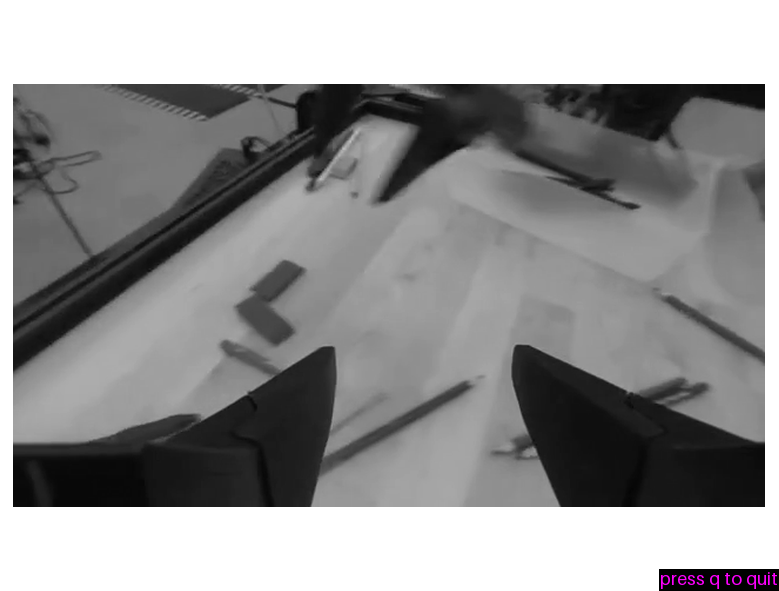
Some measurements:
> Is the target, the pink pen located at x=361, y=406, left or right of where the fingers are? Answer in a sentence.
Relative to my fingers, the pink pen located at x=361, y=406 is on my left.
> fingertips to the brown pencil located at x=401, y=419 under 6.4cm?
No
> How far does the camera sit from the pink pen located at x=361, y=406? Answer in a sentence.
The distance between the lens and the pink pen located at x=361, y=406 is 25.3cm.
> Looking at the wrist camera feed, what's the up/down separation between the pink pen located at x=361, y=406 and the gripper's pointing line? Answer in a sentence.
In the gripper frame, the vertical correction needed to align with the pink pen located at x=361, y=406 is 9.8cm down.
